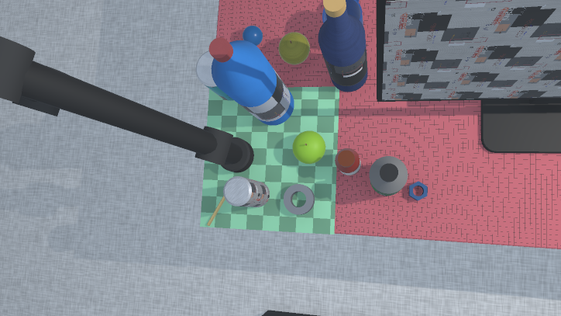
farther of the monitor located at x=517, y=55 and the nut located at x=423, y=188: The nut
depth of the spot at x=230, y=165: 33.4 in
depth reading for the bottle located at x=388, y=175: 26.6 in
farther of the spot at x=210, y=221 and the spot at x=82, y=307: The spot at x=82, y=307
the spot at x=309, y=279 vs the spot at x=229, y=32 farther: The spot at x=309, y=279
